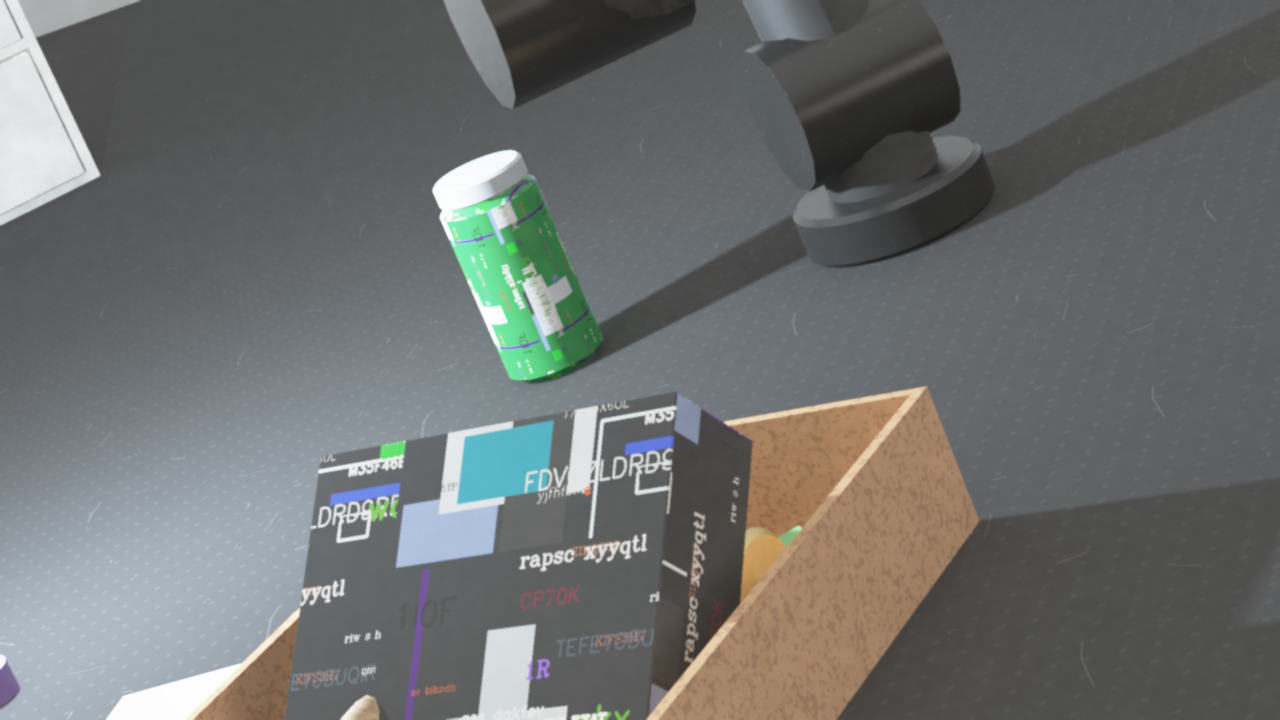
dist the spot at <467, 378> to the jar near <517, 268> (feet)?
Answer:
0.4
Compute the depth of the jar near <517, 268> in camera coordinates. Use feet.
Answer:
6.2
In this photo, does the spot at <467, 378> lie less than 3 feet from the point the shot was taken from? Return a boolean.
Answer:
False
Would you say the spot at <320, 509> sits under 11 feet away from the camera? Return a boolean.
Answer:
True
